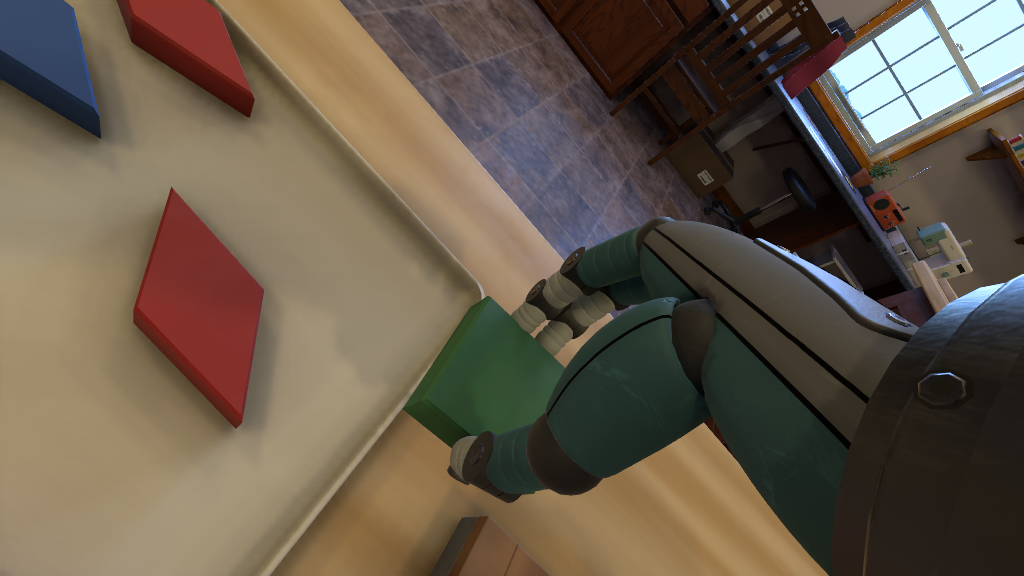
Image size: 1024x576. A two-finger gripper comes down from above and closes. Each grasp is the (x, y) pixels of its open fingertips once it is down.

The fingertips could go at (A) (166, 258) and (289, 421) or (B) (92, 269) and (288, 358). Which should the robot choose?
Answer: B

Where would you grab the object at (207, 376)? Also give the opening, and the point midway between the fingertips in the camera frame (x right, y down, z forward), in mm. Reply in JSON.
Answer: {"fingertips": [[109, 358], [270, 275]], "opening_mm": 59, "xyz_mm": [-118, 9, 158]}

